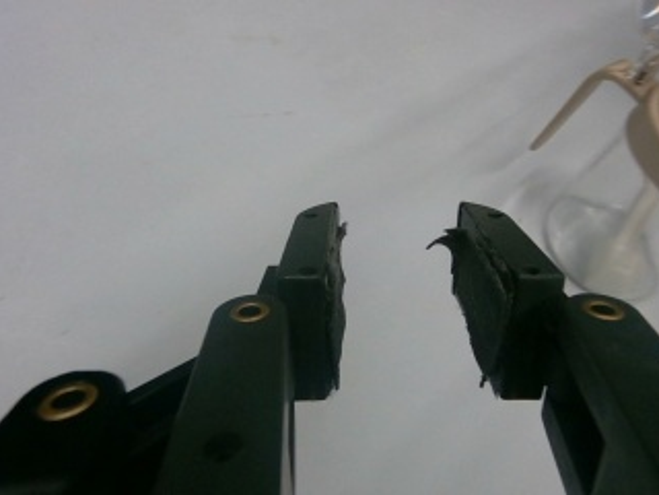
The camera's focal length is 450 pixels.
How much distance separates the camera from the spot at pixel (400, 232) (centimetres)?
About 24.4 cm
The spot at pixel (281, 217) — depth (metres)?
About 0.238 m
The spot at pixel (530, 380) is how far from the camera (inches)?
About 3.0 in
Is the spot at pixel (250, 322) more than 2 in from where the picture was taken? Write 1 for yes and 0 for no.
1
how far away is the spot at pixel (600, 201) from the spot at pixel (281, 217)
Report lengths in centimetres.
About 17.0 cm
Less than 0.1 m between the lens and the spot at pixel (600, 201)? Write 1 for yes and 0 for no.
0
